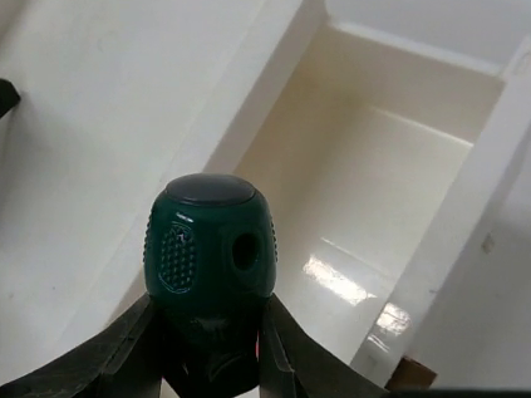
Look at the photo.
Input: gripper pushed 67 millimetres where it points... still short of the pulled-out drawer at (384,191)?
Output: yes
Input: What forward advance puts the fingertips level with the deep top bin at (101,104)? Report lengths in millimetres.
Output: 124 millimetres
Input: Please report the distance between the lens and the stubby green-handled screwdriver at (207,265). Report lengths in millimetres.
Output: 117 millimetres
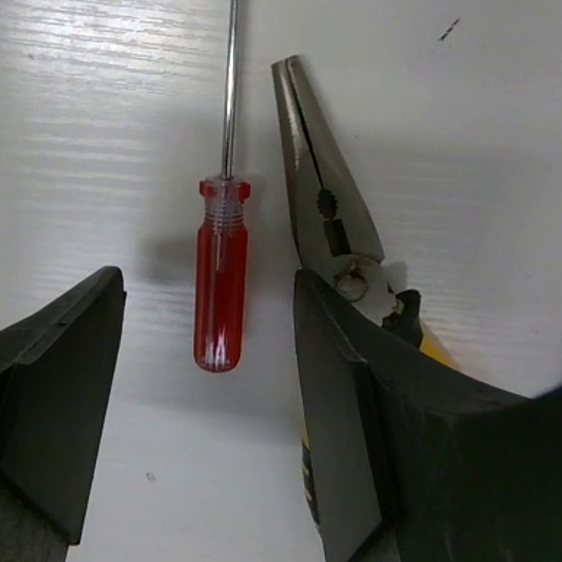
Input: Please report the distance between the lens and the thin red-handled screwdriver at (222,293). Report lengths in millimetres.
Output: 152 millimetres
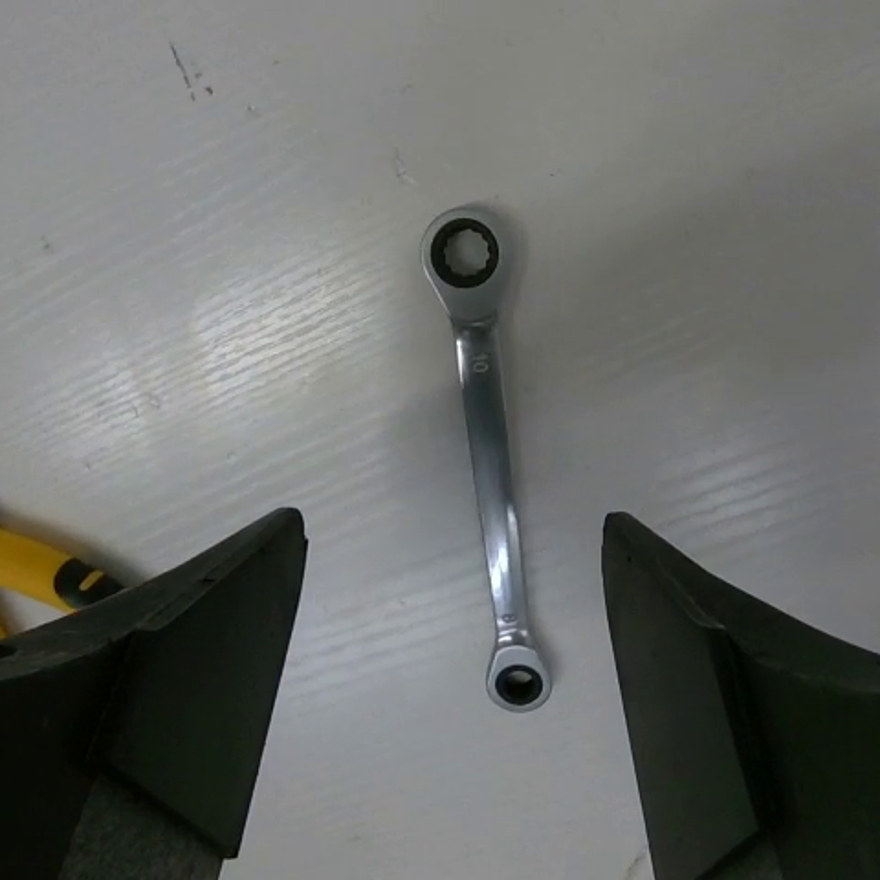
Input: Please report the distance between the lens and the silver wrench. Report lengths in millimetres.
Output: 189 millimetres
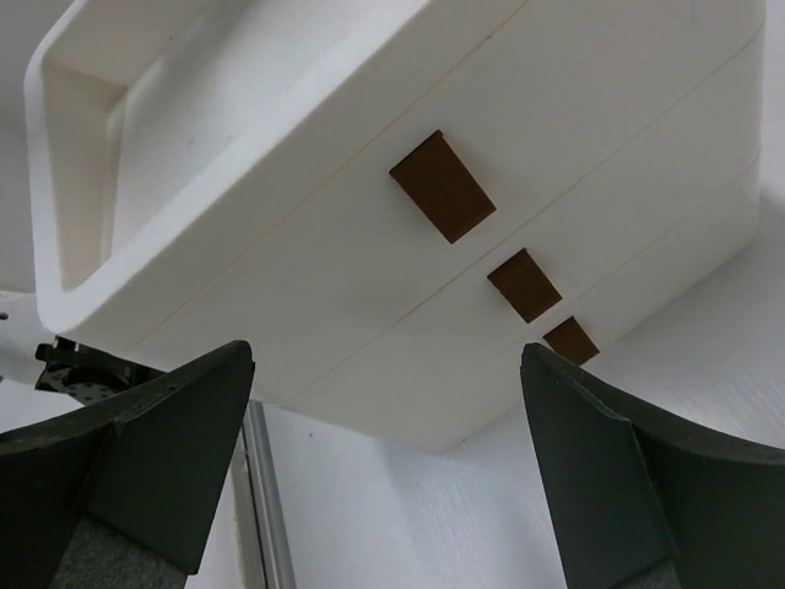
Input: Please report the distance between the lens and the handles at (443,185). Report lengths in millimetres.
Output: 155 millimetres
